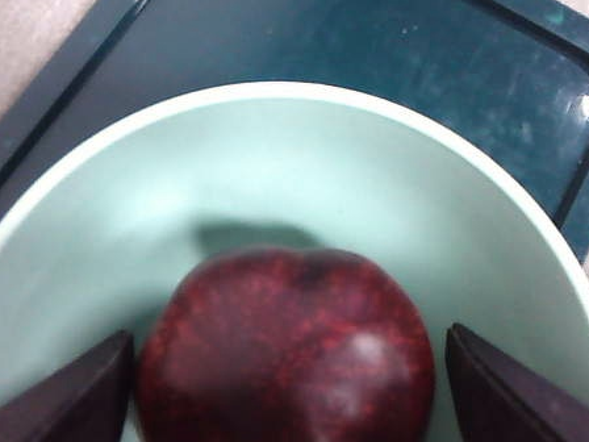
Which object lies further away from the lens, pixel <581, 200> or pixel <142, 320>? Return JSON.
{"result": "pixel <581, 200>"}

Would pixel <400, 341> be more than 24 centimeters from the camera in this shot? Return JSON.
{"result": false}

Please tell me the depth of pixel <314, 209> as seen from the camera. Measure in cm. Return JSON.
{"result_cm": 15.3}

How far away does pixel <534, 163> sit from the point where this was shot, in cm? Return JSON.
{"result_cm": 18.1}

